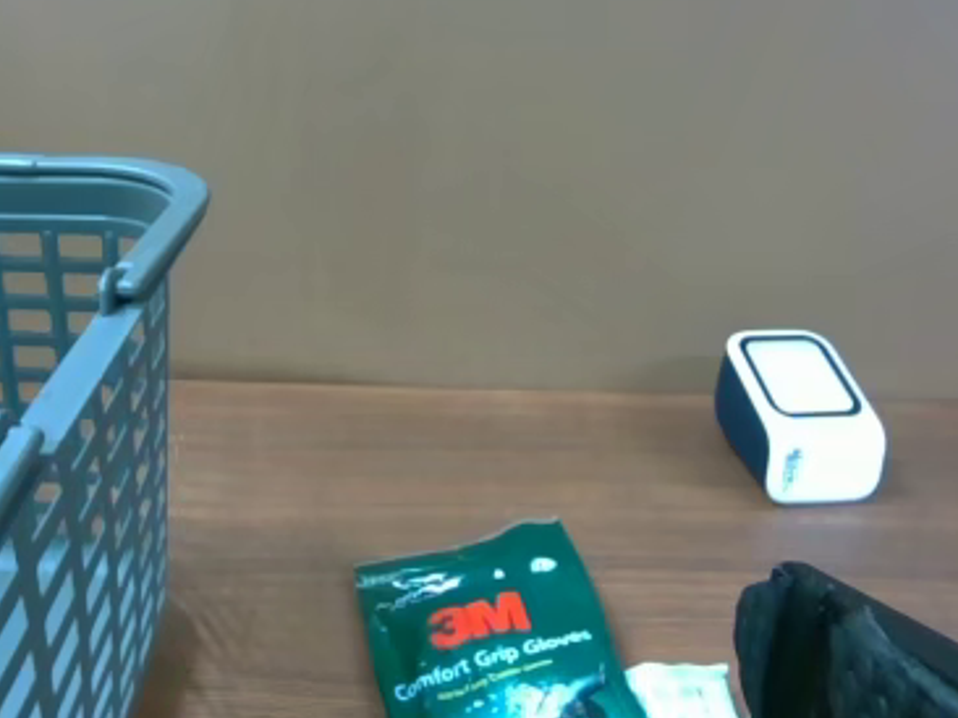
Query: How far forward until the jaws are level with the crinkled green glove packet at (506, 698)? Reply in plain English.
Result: Moving straight along its axis, the tool tip reaches the level of the crinkled green glove packet at (506, 698) after 234 mm.
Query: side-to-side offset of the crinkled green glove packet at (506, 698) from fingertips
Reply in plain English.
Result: Laterally, the crinkled green glove packet at (506, 698) lies away from the gripper tips by 78 mm to the right.
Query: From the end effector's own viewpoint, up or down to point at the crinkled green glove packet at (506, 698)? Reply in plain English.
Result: In my own camera frame, to point at the crinkled green glove packet at (506, 698) I have to go down.
